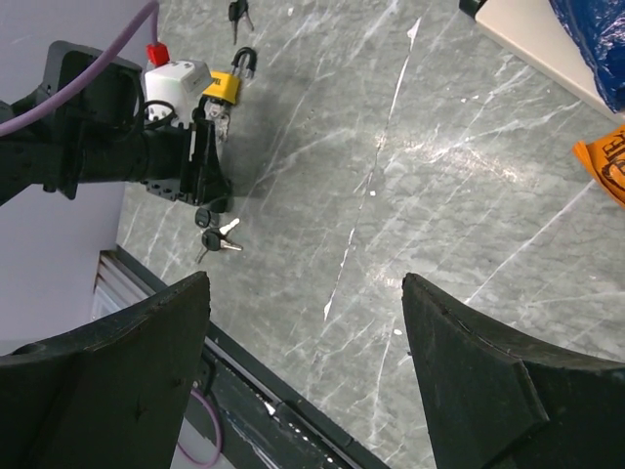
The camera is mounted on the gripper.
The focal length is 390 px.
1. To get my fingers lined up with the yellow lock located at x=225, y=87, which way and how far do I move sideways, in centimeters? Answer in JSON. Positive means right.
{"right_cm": -12.3}
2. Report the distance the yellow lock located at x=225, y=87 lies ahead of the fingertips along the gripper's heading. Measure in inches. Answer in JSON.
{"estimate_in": 15.4}
